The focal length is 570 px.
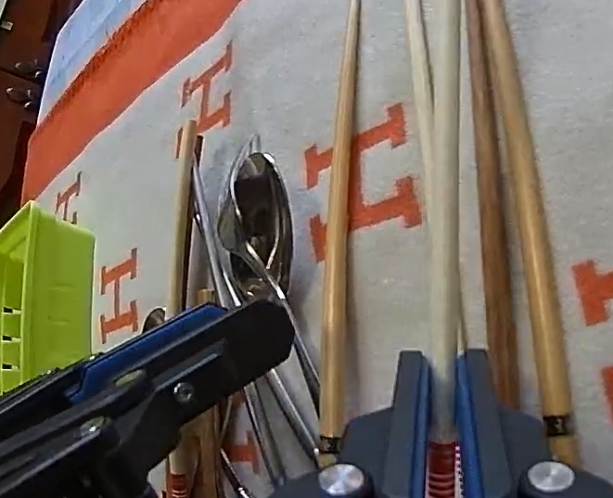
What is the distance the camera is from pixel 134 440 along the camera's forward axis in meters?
0.101

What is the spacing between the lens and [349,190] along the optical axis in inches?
7.63

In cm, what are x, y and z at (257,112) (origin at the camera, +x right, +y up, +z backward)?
(-2.2, 5.8, -24.0)

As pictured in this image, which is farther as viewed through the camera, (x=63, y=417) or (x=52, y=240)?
(x=52, y=240)

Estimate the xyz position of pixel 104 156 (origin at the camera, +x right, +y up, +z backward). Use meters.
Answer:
(-0.134, 0.057, -0.352)

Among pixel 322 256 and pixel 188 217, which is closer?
pixel 322 256

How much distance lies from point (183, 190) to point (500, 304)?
16.1 cm

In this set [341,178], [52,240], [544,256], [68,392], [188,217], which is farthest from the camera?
[52,240]

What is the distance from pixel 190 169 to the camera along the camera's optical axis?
0.261 meters

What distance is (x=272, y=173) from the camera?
18.8 centimetres

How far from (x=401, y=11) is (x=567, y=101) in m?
0.078

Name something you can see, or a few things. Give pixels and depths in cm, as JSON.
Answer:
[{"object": "smooth pale chopstick", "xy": [445, 135], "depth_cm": 13.5}]

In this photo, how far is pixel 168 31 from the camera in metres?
0.325

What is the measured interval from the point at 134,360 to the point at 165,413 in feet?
0.159

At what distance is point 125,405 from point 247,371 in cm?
4.3

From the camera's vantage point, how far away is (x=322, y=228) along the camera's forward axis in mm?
200

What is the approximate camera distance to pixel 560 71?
5.72 inches

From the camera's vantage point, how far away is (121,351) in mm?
168
